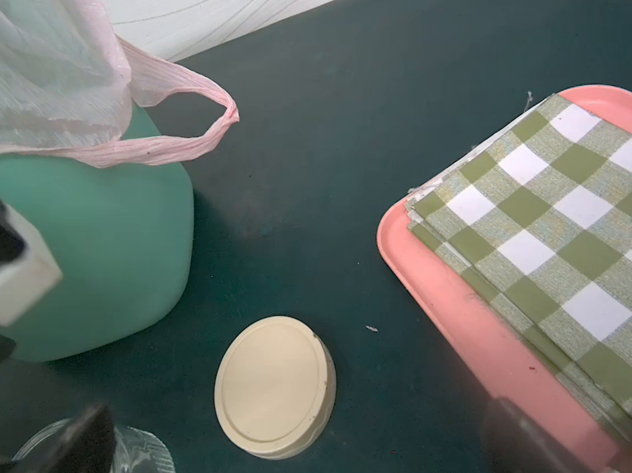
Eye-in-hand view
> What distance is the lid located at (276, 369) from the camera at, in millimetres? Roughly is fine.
252 mm
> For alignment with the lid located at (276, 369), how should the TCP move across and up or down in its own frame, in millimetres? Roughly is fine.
left 14 mm / down 115 mm
